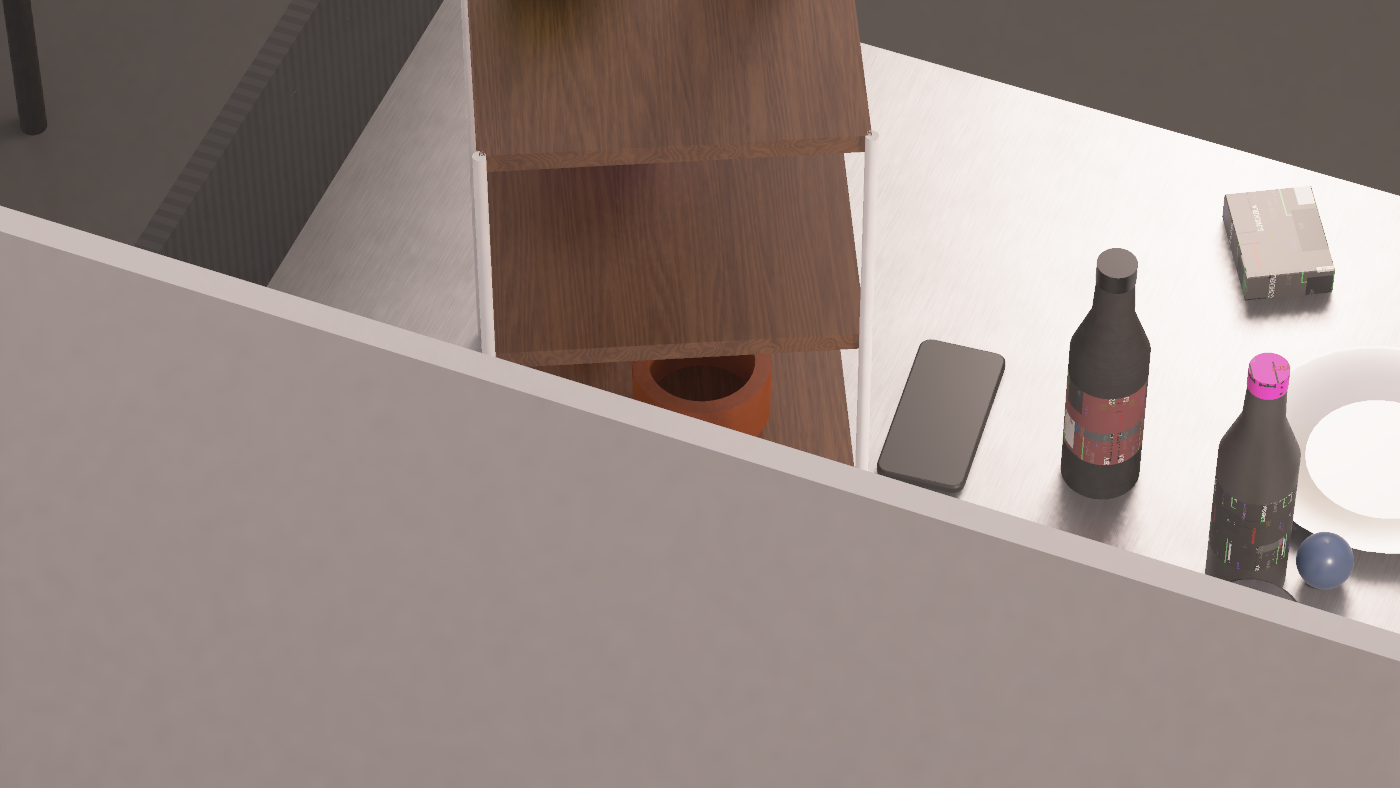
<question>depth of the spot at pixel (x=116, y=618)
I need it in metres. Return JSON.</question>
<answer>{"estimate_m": 3.70}</answer>
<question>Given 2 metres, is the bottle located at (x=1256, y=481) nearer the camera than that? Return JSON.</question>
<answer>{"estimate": false}</answer>
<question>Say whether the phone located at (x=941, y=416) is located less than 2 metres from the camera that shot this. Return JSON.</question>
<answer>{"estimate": false}</answer>
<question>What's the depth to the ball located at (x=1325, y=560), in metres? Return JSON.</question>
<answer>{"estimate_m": 3.95}</answer>
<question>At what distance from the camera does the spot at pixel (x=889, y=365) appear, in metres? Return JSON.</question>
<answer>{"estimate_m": 4.13}</answer>
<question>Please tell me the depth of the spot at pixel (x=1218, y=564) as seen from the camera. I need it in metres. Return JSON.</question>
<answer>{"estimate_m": 3.95}</answer>
